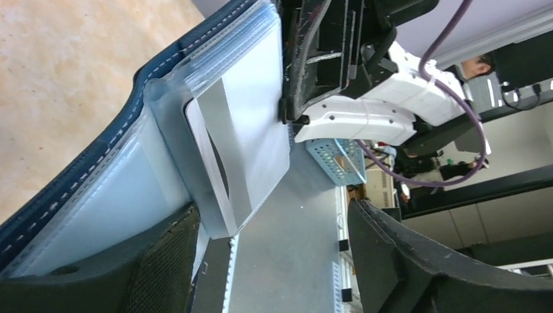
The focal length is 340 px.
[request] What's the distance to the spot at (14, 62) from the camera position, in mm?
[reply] Roughly 303 millimetres.
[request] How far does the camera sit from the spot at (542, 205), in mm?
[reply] About 3620 millimetres from the camera.
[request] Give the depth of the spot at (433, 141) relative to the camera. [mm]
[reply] 498 millimetres from the camera.
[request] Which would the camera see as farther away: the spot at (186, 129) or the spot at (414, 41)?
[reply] the spot at (414, 41)
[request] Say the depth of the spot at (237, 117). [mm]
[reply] Somewhere near 127 millimetres.
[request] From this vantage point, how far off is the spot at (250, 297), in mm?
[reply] Looks like 478 millimetres.
